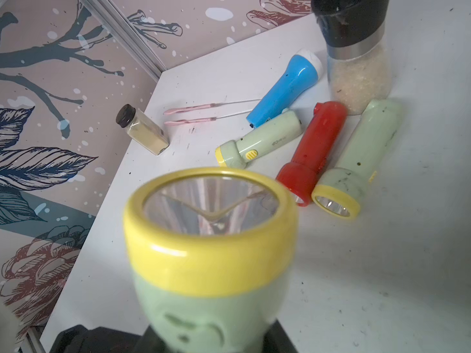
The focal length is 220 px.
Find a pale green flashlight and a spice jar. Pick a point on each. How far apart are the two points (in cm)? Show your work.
Pale green flashlight: at (338, 194), depth: about 20.6 cm
Spice jar: at (144, 131), depth: about 43.6 cm
Offset across the image: about 28.3 cm
Depth offset = 43.6 - 20.6 = 23.0 cm
Distance = sqrt(offset across the image^2 + depth offset^2) = sqrt(28.3^2 + 23.0^2) = 36.5 cm
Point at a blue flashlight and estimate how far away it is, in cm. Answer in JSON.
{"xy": [301, 76], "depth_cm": 29.9}
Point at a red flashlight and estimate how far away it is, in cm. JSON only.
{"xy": [297, 175], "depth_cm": 24.1}
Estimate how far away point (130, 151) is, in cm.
57.3
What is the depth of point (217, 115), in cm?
42.6
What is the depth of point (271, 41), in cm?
42.1
